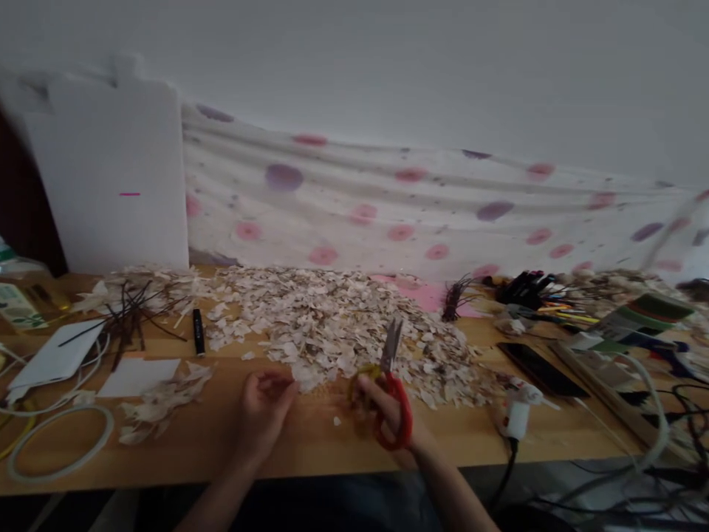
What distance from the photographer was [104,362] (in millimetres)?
317

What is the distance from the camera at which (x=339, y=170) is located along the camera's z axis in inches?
22.87

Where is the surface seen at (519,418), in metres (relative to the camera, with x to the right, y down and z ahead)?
(0.248, 0.312, 0.411)

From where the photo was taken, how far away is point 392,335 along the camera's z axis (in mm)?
347

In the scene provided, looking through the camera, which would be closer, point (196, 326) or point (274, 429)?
point (274, 429)

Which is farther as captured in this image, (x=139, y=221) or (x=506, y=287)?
(x=506, y=287)

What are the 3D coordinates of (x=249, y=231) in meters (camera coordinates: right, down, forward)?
(-0.304, -0.131, 0.628)

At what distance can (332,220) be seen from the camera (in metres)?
0.666

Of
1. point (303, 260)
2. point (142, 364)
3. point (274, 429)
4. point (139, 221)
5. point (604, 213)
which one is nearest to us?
point (274, 429)

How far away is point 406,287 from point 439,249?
0.206 metres

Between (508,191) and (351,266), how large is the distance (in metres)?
0.516

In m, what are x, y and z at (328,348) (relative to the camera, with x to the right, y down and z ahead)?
(-0.053, 0.211, 0.450)

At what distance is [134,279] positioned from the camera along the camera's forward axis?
43.7cm

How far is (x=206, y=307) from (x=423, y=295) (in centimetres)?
62.7

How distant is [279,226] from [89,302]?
1.568ft

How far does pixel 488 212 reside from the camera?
0.784 m

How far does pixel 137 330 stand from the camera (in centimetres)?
39.2

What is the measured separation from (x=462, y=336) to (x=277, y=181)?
0.679 metres

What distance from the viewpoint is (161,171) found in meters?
0.440

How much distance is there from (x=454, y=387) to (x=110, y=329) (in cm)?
66.2

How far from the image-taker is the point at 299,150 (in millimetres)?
519

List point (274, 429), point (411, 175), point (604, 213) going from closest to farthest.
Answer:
1. point (274, 429)
2. point (411, 175)
3. point (604, 213)
